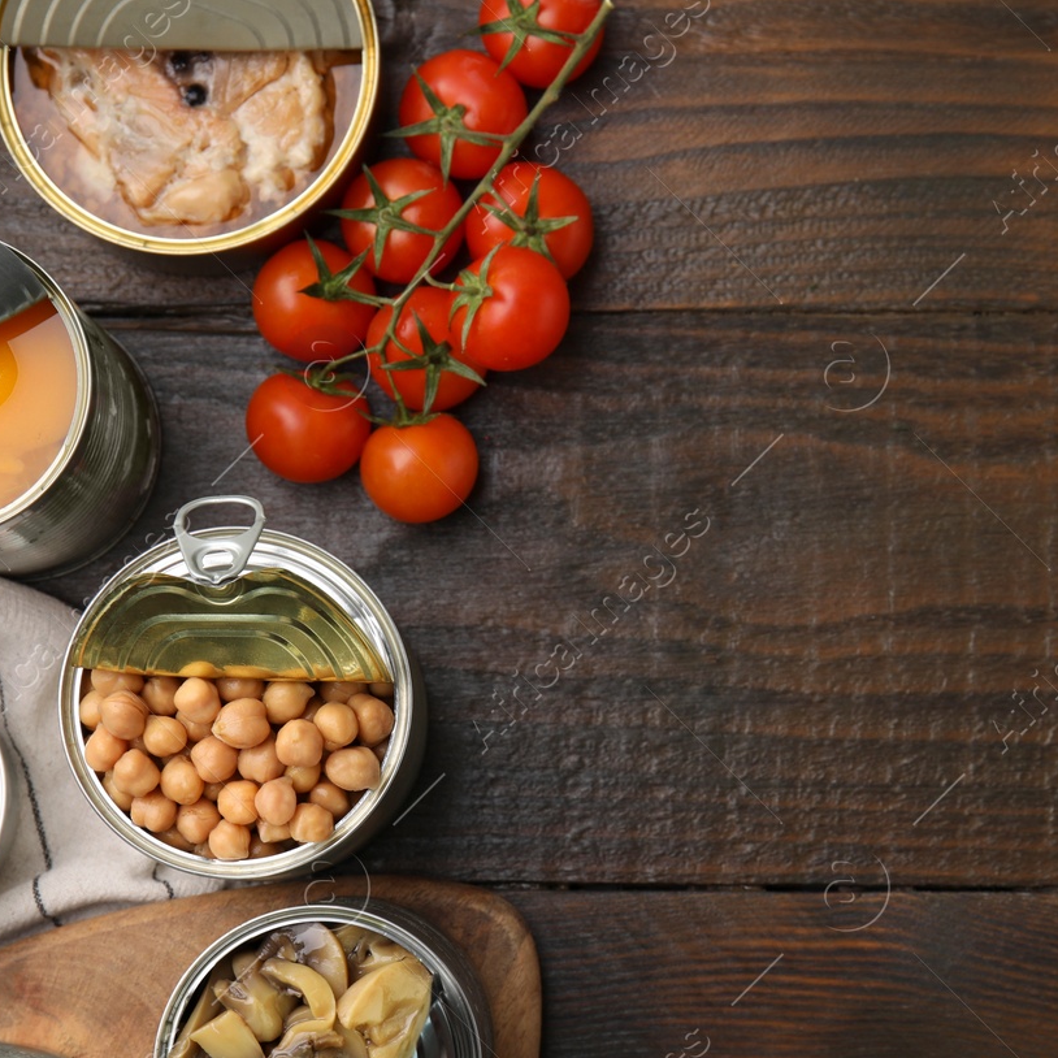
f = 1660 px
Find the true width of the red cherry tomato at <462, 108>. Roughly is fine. 28 millimetres
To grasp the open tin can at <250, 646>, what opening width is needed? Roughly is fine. 76 millimetres
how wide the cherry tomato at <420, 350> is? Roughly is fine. 26 millimetres
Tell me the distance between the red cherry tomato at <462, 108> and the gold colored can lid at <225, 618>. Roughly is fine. 123 millimetres
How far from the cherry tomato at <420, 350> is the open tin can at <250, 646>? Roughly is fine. 80 millimetres
